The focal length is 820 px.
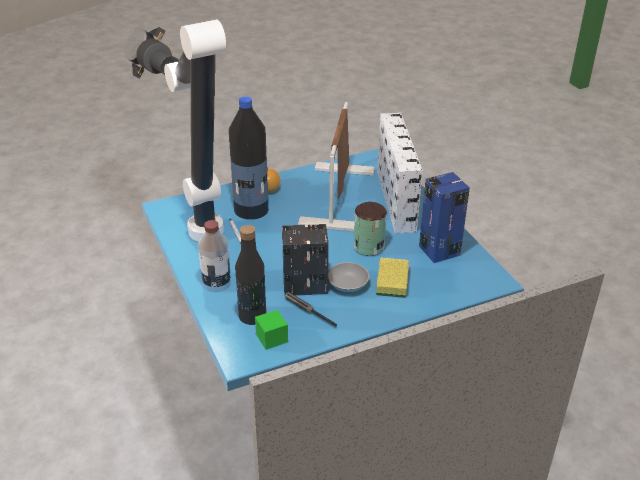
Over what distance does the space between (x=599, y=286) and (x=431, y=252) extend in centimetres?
42.3

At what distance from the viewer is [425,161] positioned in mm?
3445

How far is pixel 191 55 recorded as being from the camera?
157.9 centimetres

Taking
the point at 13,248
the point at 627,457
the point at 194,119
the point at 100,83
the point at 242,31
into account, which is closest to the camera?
the point at 194,119

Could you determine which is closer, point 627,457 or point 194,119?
point 194,119

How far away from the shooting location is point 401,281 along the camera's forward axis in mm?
1807

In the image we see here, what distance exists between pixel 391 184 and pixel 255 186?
333 millimetres

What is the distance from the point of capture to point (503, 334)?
61.15 inches

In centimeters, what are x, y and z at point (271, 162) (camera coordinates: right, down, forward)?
(-20.4, -32.6, 343.2)

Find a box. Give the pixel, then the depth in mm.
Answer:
[399,172], 1890 mm

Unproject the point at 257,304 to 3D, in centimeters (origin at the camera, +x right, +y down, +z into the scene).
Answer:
(-13.1, 13.5, 170.4)

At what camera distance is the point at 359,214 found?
187.0 centimetres

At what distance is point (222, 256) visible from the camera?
5.797 ft

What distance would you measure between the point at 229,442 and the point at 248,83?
2203 millimetres

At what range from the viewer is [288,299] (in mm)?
1787

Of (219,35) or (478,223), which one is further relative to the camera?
(478,223)

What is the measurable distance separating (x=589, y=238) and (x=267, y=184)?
4.964ft

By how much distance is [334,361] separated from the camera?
4.567 ft
